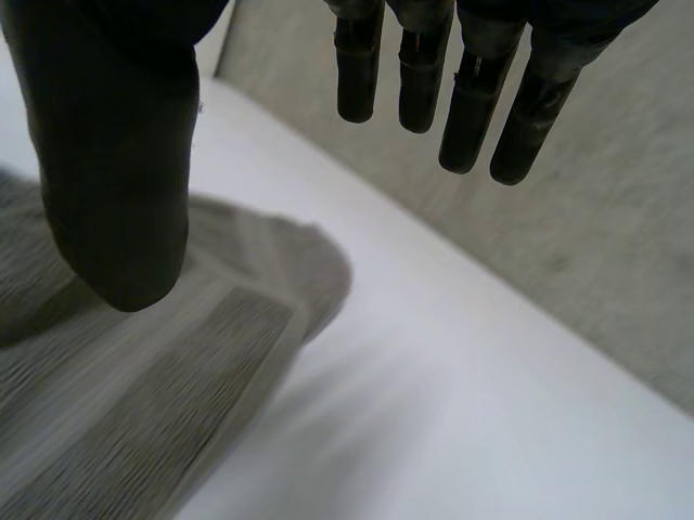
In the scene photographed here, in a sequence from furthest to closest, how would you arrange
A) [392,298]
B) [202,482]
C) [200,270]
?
1. [392,298]
2. [200,270]
3. [202,482]

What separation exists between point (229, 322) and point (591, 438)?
1.181 ft

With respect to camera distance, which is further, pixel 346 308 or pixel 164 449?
pixel 346 308

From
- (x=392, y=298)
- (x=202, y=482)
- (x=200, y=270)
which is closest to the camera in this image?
(x=202, y=482)

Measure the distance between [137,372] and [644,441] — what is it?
49.7cm

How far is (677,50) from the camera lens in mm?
497

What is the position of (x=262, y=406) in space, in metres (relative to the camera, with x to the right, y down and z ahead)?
(-0.051, 0.096, 0.271)

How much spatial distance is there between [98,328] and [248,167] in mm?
364

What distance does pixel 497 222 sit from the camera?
653mm

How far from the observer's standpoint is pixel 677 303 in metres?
0.541

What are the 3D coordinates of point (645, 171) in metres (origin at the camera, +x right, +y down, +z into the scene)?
(0.383, -0.107, 0.536)

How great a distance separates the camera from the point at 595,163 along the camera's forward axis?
0.565 meters

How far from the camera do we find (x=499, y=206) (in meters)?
0.647

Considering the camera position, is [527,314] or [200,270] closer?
[200,270]

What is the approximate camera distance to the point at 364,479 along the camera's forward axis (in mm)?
263

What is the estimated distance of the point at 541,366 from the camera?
1.581 feet

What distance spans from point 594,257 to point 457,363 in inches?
12.29

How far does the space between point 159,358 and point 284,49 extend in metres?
0.731

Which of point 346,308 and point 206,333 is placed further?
point 346,308

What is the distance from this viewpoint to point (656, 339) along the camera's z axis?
0.560m

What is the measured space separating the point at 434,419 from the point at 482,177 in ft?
1.414

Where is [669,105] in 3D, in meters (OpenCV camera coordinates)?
(0.394, -0.182, 0.511)

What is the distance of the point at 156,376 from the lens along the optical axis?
251 mm
